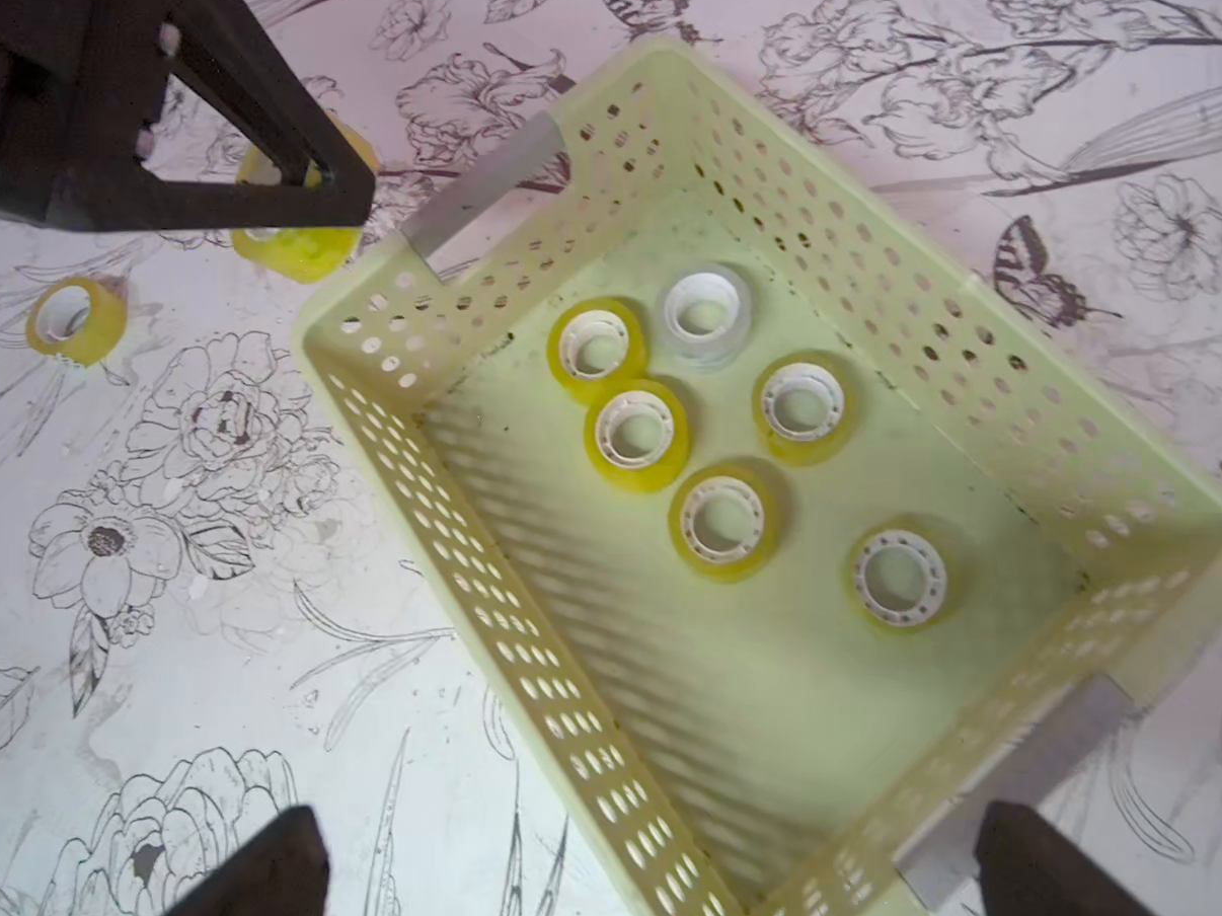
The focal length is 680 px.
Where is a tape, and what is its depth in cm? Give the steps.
Pixel: (74, 325)
Opposite edges: (38, 298), (113, 347)
Size in pixels = sqrt((113 - 38)^2 + (347 - 298)^2) = 90 px
Physical size ≈ 5.5 cm
Distance from the camera = focal length * physical size / size in pixels = 680 * 5.5 / 90 = 41.6 cm
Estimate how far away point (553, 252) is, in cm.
34.6
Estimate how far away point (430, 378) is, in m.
0.346
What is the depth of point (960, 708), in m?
0.273
